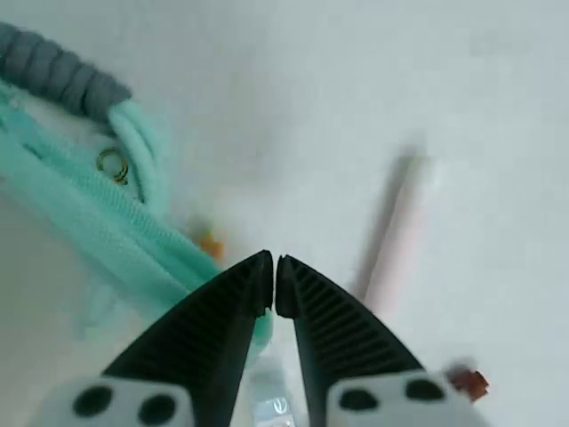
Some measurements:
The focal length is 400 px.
Q1. Is it the spot at pixel (345, 313) or the spot at pixel (342, 213) that's farther from the camera?
A1. spot at pixel (342, 213)

Q2. How far is the pale pink stick located at (390, 235) from where the picture was taken in inches? Leave out the unit.
A2. 6.1

Q3. Please determine how far apart the spot at pixel (345, 313) and the pale pink stick located at (390, 235) are. Report lengths in inches. Leave out the unit.
A3. 2.4

Q4. What depth would a depth sensor at the camera report for the spot at pixel (436, 309) in inches? Leave out the unit.
A4. 6.7

Q5. Depth-wise, how much farther is the spot at pixel (299, 196) than the spot at pixel (223, 401) in inches? Leave out the unit.
A5. 2.3

Q6. I want to know how far the spot at pixel (183, 111) is from the camera. Report lengths in inches. Leave out the unit.
A6. 5.5

Q7. How far does the spot at pixel (241, 173) lie from the point of view of this shot in inches? Leave out the unit.
A7. 5.8

